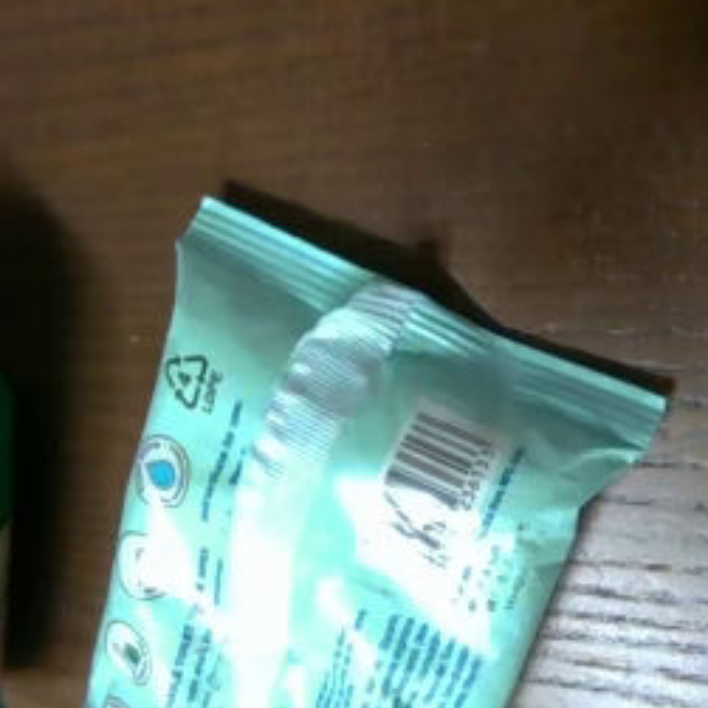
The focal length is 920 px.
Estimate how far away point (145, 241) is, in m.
0.171
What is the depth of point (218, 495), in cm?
15.2
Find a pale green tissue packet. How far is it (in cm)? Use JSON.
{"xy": [376, 455], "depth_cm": 14.1}
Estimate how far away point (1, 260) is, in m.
0.186
